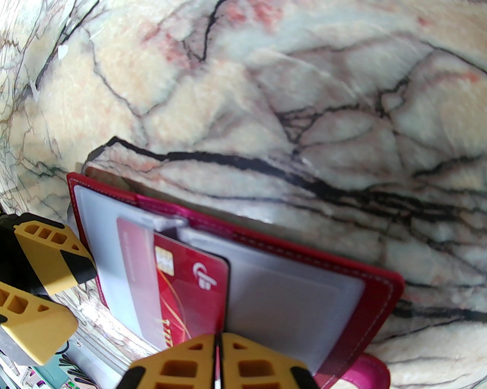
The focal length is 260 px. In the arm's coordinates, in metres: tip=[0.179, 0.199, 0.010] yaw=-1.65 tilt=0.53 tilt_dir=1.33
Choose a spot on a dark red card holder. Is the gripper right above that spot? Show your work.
Dark red card holder: pixel (345, 362)
Going straight down, the gripper lands at: (226, 321)
Offset right in the image ~ 0.051 m
Offset up in the image ~ -0.007 m
Image right, in the arm's axes = (cos(yaw), sin(yaw)) = (cos(-1.65), sin(-1.65)) = (-0.079, -0.997)
Image up, in the arm's axes = (-sin(yaw), cos(yaw)) = (0.997, -0.079)
Move = offset right * image right + offset up * image up = 0.051 * (-0.079, -0.997) + (-0.007) * (0.997, -0.079) = (-0.011, -0.050) m
New position = tip + move = (0.179, 0.199) + (-0.011, -0.050) = (0.168, 0.149) m
Distance to move = sqrt((-0.011)**2 + (-0.050)**2) = 0.051 m
Lined up (within 0.02 m)? 0.051 >= 0.02, so no
